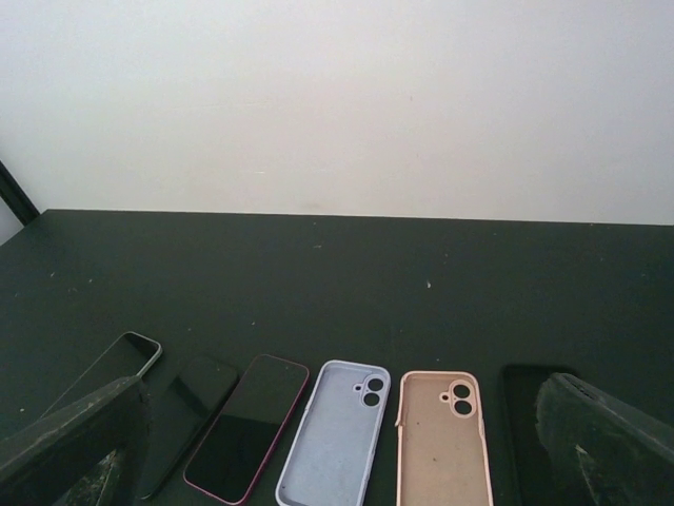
[request] In the end effector's frame, what displacement reaches the phone case near (326, 469)?
[A] left 11 millimetres, then up 266 millimetres, then forward 178 millimetres
[B] left 11 millimetres, then down 266 millimetres, then forward 178 millimetres
[reply] B
[request] From the fingertips, how far forward (along the gripper axis) is the pink-cased phone near (225, 464)?
[A] 187 millimetres
[B] 392 millimetres
[reply] A
[request] The pink-cased phone near (225, 464) is the target. How far do I shift sideways and vertically to align?
[A] left 107 millimetres, then up 274 millimetres
[B] right 107 millimetres, then down 274 millimetres
[C] right 107 millimetres, then up 274 millimetres
[D] left 107 millimetres, then down 274 millimetres
[reply] D
